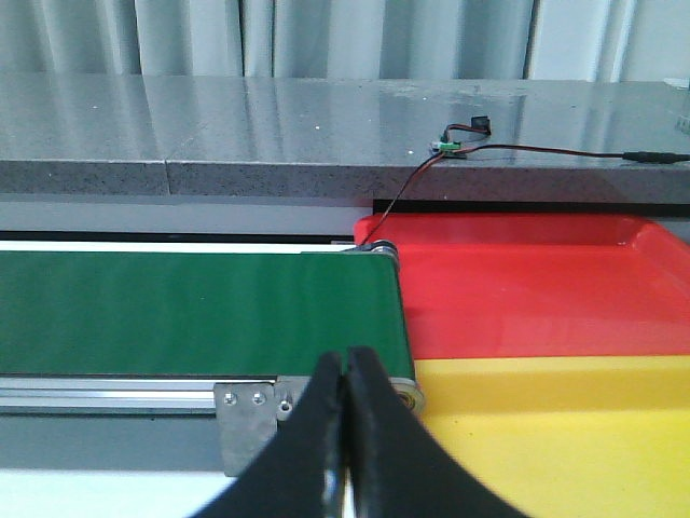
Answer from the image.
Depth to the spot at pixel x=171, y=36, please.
44.4 inches
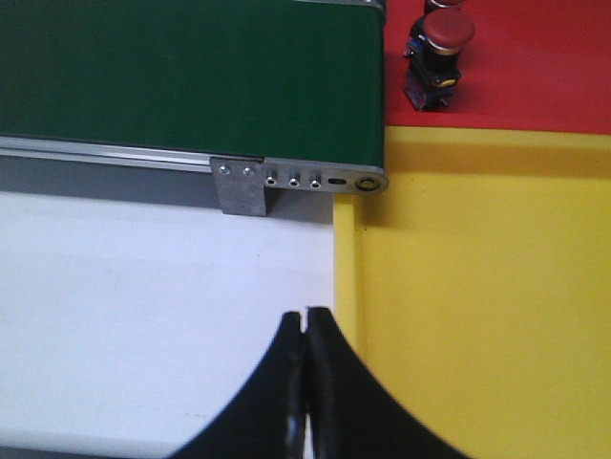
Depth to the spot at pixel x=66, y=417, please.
11.3 inches
